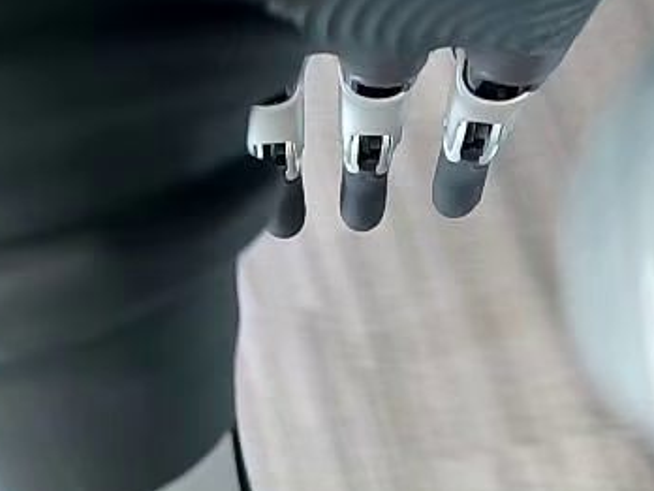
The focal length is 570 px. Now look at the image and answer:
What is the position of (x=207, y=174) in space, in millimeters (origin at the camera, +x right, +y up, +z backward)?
(-13, 8, -65)

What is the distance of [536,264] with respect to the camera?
1.862ft

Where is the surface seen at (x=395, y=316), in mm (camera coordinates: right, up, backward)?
(79, -83, -652)

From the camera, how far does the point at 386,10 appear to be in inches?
3.68

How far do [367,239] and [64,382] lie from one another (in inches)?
24.64

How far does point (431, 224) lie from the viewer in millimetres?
633

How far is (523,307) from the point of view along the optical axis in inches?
22.53

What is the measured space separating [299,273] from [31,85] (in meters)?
0.69

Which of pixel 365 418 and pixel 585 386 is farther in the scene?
pixel 365 418

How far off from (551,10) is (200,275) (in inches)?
3.19

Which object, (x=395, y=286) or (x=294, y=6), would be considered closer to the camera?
(x=294, y=6)

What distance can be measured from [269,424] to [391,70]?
683mm

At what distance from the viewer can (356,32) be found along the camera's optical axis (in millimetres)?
98

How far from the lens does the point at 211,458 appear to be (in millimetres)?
70

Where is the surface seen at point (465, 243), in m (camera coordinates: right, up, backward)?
(0.148, 0.001, -0.610)

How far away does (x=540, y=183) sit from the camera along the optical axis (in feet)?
1.87

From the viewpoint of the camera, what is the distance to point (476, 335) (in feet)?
1.96

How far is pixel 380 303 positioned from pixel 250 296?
0.20 metres

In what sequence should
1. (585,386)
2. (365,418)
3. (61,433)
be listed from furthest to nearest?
(365,418) > (585,386) > (61,433)

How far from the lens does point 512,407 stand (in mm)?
573

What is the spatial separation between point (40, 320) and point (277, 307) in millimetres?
701

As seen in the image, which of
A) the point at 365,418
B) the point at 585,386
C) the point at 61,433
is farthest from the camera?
the point at 365,418

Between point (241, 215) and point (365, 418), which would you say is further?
point (365, 418)
